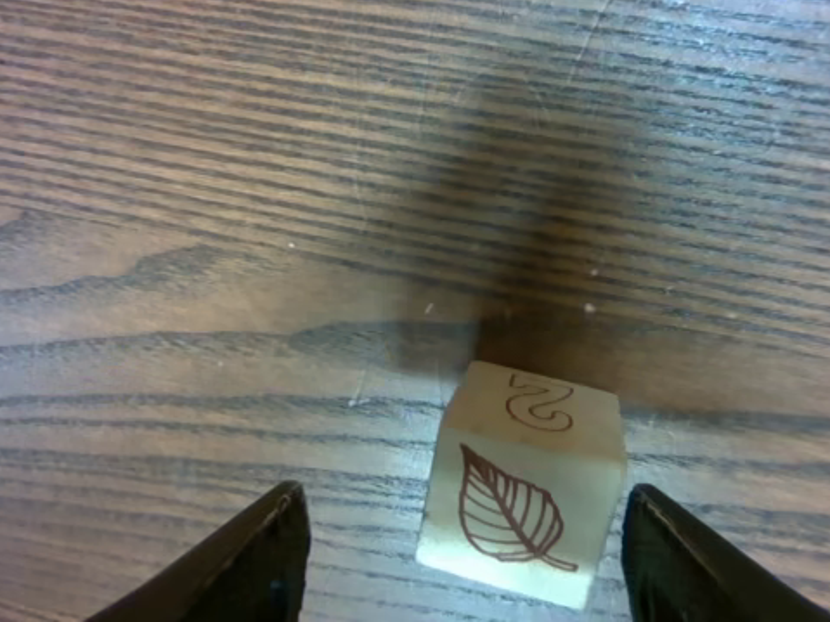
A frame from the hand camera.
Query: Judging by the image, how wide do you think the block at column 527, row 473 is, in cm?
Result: roughly 3.0 centimetres
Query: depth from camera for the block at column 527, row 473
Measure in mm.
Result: Close to 90 millimetres.
